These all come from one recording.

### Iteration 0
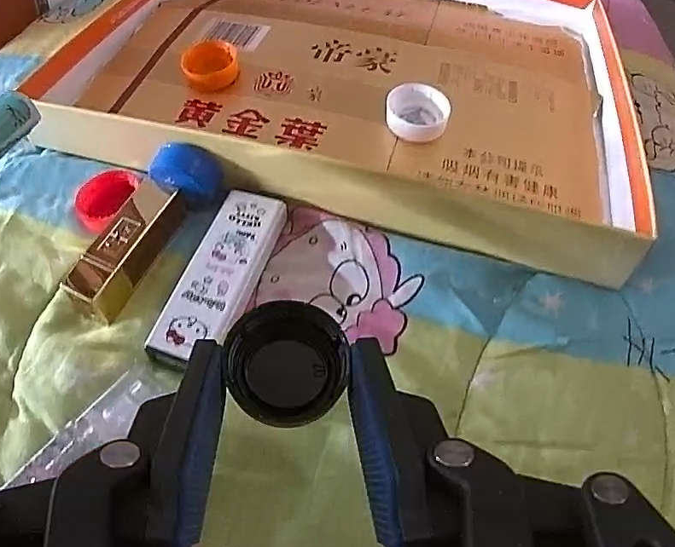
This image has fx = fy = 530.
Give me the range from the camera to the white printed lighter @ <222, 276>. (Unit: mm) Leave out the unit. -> 186
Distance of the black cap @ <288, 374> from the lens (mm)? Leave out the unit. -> 122
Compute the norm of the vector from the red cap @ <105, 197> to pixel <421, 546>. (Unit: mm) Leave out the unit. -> 198

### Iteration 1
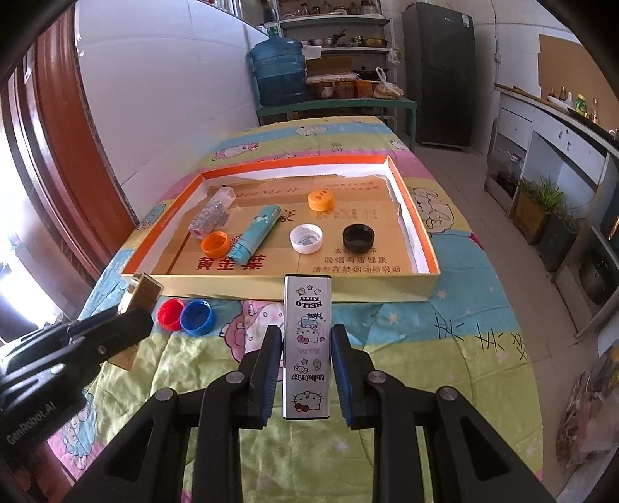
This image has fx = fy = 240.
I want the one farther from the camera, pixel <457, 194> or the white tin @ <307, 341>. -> pixel <457, 194>
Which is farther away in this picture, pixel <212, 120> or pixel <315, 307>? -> pixel <212, 120>
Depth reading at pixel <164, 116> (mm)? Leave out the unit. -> 372
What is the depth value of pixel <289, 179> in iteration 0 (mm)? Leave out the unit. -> 202
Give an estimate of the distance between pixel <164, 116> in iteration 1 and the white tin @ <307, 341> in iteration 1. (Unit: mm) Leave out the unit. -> 554

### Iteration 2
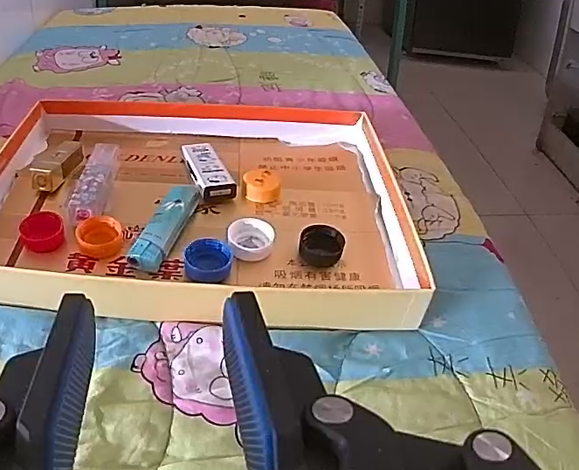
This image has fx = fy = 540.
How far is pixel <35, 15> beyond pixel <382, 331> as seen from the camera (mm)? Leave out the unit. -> 429
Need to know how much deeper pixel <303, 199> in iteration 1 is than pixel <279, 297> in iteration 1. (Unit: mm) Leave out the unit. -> 99
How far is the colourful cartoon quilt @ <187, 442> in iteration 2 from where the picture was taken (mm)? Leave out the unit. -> 243
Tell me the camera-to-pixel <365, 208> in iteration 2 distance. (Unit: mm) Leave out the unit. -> 405
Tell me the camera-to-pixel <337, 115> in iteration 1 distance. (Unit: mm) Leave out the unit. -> 1632
